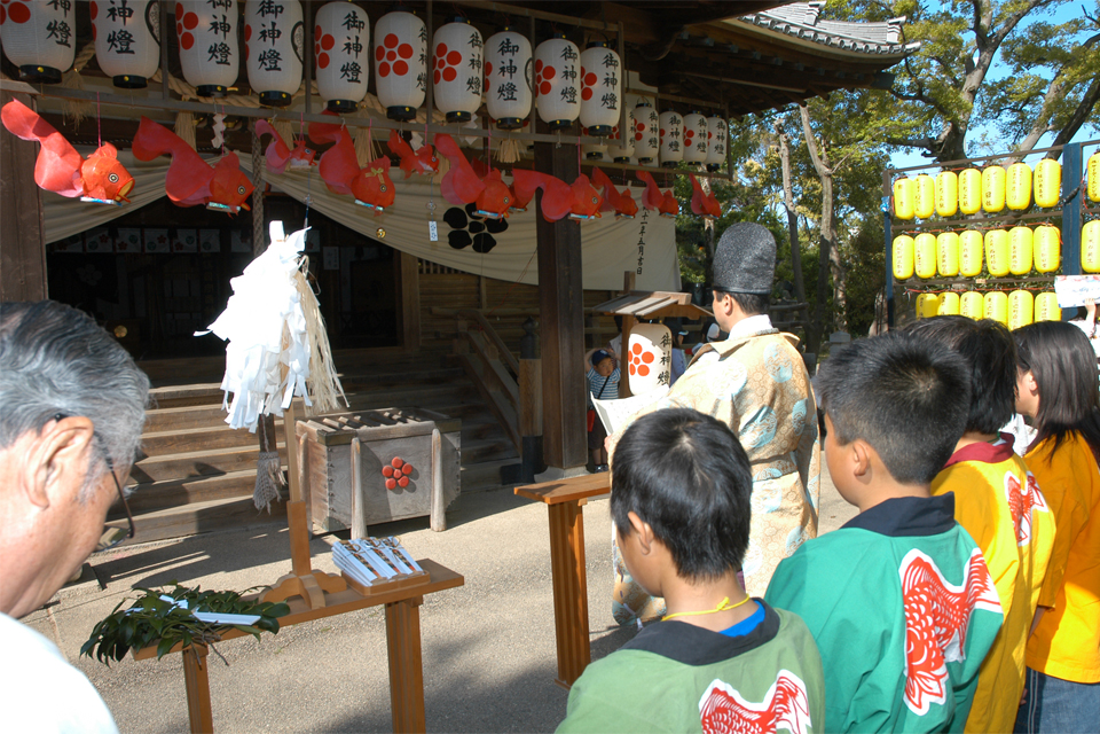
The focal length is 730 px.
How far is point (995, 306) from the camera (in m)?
7.926
